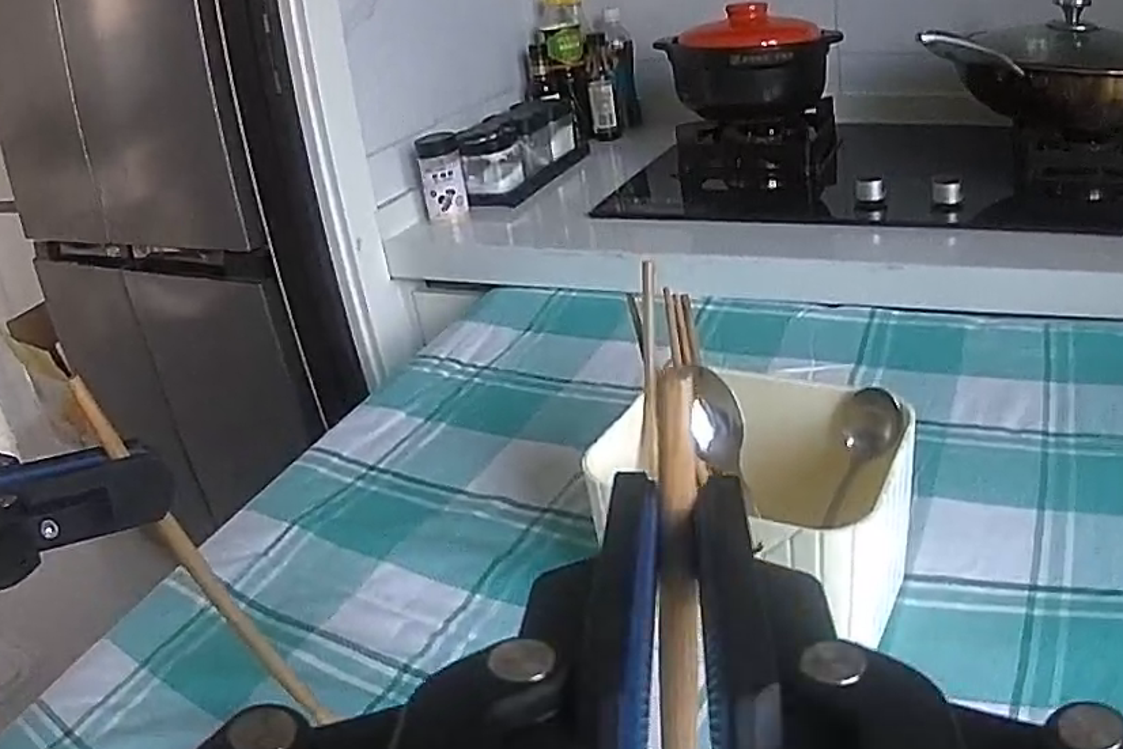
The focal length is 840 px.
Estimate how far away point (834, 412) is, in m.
0.477
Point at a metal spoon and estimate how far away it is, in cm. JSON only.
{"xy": [872, 423], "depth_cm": 46.1}
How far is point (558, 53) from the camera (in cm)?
128.2
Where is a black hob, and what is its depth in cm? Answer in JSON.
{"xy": [772, 171], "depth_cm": 104.3}
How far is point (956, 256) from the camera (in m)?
0.789
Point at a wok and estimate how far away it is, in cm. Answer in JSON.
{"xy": [1082, 79], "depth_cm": 80.2}
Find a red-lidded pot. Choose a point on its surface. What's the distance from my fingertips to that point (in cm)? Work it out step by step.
Where the fingertips would meet: pixel (679, 504), depth: about 12.9 cm
Red-lidded pot: pixel (743, 67), depth: about 100.1 cm
Forward = object depth - fingertip depth = 100.1 - 12.9 = 87.2 cm
Right of the fingertips: about 8.6 cm
Down from the fingertips: about -29.0 cm
Straight-line distance = sqrt(forward^2 + right^2 + down^2) = sqrt(87.2^2 + 8.6^2 + (-29.0)^2) = 92.3 cm
